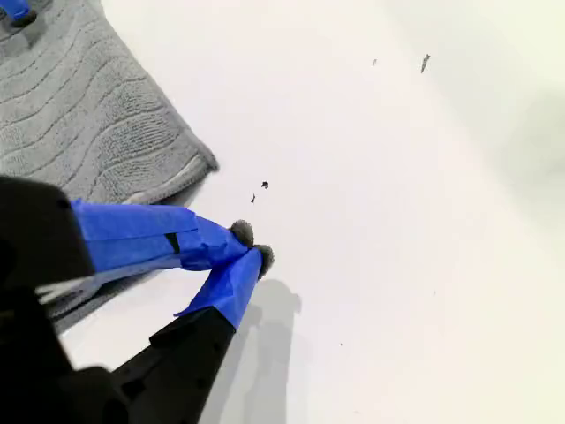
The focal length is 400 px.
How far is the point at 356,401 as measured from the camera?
0.138m

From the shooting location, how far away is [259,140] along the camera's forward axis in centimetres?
19.1

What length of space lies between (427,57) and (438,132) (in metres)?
0.036

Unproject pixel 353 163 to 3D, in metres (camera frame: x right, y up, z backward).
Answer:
(0.029, 0.020, -0.169)

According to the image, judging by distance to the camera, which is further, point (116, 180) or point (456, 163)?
point (116, 180)

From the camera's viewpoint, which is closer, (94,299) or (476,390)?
(476,390)

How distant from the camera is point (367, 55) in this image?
0.184m

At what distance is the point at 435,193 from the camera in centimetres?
15.2

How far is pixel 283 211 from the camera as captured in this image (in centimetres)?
17.4

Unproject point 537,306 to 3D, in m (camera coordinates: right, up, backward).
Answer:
(0.080, -0.030, -0.127)

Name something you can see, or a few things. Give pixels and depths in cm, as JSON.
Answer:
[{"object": "towel", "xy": [79, 115], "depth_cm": 23.7}]

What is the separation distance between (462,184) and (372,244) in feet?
0.130

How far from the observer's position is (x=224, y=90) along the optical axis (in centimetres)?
20.9

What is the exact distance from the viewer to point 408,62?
17.4cm

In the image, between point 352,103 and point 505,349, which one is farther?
point 352,103

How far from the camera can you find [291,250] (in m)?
0.166

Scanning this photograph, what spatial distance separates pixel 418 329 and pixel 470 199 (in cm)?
5.0

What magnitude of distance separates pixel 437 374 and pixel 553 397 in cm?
3.3
